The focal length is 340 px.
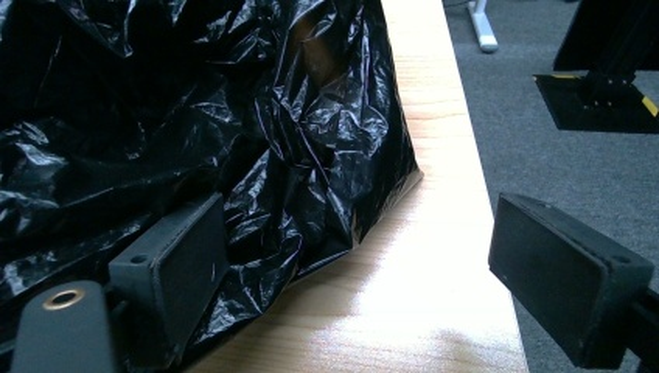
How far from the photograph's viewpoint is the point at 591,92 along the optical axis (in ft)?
3.521

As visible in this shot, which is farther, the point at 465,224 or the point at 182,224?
the point at 465,224

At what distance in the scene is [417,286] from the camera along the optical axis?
125 mm

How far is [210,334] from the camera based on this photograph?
0.274 feet

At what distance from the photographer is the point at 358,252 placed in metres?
0.137

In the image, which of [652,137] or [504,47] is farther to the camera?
[504,47]

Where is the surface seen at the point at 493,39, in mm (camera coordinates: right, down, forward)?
(677, -604, 1381)

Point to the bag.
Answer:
[193, 100]

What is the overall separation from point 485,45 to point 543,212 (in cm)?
154.2

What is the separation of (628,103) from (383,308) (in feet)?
4.518

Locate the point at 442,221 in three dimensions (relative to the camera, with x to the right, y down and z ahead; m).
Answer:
(0.048, 0.015, 0.143)

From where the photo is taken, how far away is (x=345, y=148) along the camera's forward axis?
10.7 cm

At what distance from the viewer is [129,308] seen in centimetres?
6.1

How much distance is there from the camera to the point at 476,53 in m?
1.395

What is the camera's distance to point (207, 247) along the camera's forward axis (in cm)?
8.1

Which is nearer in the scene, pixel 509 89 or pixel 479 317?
pixel 479 317

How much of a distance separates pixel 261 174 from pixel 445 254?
80 mm

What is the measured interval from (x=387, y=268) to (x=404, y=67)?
14.7cm
